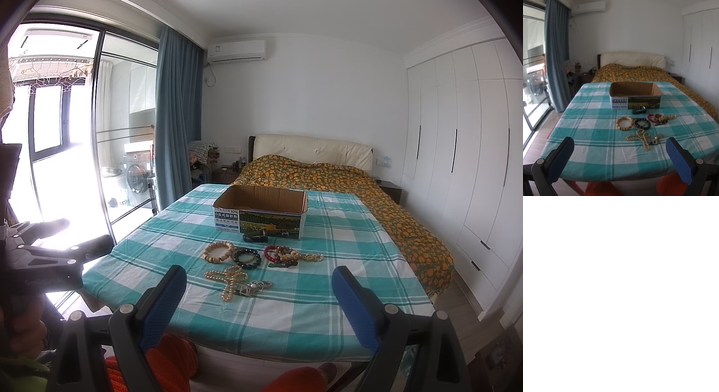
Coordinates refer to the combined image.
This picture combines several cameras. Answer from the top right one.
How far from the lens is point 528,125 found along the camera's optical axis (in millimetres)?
1259

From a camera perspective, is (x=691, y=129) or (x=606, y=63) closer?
(x=691, y=129)

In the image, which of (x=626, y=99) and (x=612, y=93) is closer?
(x=626, y=99)

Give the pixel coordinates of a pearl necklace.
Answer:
[641, 137]

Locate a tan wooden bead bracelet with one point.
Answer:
(625, 124)

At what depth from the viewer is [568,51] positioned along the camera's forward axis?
2.48 meters

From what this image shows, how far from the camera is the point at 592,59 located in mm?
2672

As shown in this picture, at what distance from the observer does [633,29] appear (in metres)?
2.41

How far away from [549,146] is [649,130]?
0.43 meters

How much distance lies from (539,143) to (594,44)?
2.50m

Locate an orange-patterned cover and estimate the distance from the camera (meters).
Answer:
(638,73), 2.395 meters

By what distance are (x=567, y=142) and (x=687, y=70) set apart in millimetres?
3269

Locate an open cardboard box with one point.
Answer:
(635, 96)

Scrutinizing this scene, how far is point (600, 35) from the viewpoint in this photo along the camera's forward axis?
2.43 meters

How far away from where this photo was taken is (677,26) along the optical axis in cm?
235.6

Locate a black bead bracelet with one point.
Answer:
(642, 123)

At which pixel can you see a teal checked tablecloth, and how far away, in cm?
(589, 131), 43.6 cm

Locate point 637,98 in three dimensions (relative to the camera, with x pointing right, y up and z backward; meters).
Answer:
(0.086, 0.000, -0.565)

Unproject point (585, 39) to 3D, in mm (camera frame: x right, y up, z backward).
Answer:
(-907, 1548, -2422)

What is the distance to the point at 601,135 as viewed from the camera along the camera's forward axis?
1.362 ft

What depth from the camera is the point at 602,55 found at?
8.326 ft

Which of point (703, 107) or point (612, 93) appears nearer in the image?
point (612, 93)

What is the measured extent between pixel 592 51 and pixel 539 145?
2413mm
